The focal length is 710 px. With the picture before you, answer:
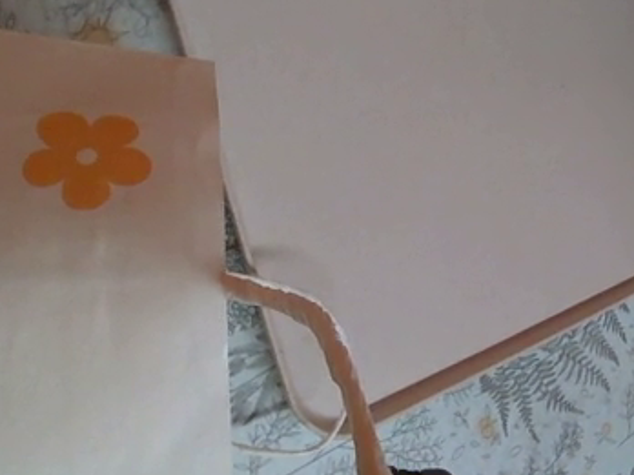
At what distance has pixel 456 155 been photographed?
0.416 meters

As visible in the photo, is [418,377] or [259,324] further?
[418,377]

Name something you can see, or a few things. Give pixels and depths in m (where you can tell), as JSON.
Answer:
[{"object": "orange flower", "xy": [113, 164]}, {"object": "flat pinkish-beige tray", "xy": [449, 95], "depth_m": 0.415}]

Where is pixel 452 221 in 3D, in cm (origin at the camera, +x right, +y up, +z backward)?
(8.0, 1.0, -41.2)

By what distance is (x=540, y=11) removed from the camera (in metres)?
0.451

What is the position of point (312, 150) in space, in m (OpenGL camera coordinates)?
(-0.002, 0.045, -0.375)

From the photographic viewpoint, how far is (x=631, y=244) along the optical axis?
480 millimetres

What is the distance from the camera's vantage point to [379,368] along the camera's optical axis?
0.386 m

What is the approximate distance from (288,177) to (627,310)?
0.270 m

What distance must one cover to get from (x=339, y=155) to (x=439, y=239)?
7.8 centimetres

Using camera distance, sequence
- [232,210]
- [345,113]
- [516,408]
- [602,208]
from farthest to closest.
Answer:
[602,208] → [516,408] → [345,113] → [232,210]

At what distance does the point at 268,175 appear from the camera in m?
0.363

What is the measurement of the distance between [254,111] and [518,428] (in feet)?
0.817

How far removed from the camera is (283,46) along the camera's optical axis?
370 millimetres

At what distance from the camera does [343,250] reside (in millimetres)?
379

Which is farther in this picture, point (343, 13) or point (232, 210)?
point (343, 13)

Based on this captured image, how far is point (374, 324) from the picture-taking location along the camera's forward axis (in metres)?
0.385

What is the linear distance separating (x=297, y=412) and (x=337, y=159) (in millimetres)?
133
